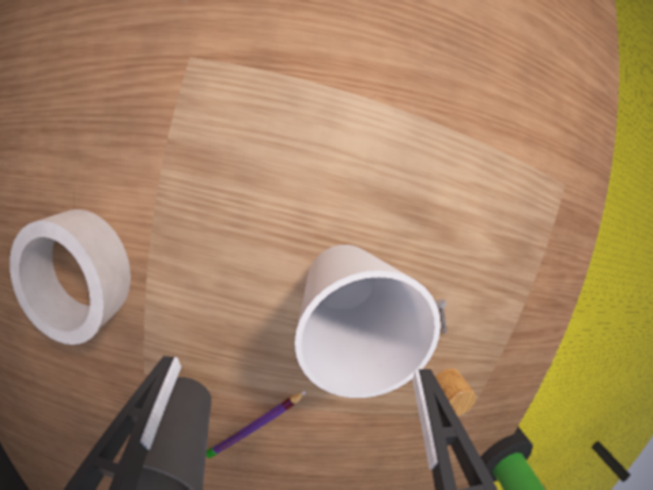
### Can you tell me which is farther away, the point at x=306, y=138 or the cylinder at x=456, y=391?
the cylinder at x=456, y=391

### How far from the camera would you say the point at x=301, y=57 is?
~21.0 cm

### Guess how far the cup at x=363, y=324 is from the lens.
~23.7 cm

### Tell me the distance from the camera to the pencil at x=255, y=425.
~27.8 cm

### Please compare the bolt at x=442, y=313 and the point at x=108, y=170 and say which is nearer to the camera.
the point at x=108, y=170

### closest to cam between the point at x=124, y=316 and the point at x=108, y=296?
the point at x=108, y=296

